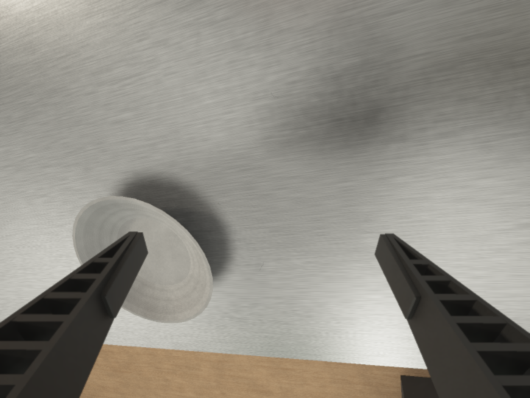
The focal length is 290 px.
Compute the distance along the gripper's forward axis from the finger tips to the plate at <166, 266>. Roughly is fine.

12 cm

can u tell if the plate is left or right of gripper

left

Where does pixel <305, 254> sit relative to the end effector, in its frame, along all three axes? Roughly is fine.

4 cm right, 9 cm down and 9 cm forward

Determine whether pixel <485, 276> or pixel <154, 346> is closer to the gripper's fingertip.

pixel <485, 276>

Using the camera on the wrist, should the hand be nudged up or down to point right at the plate?

down

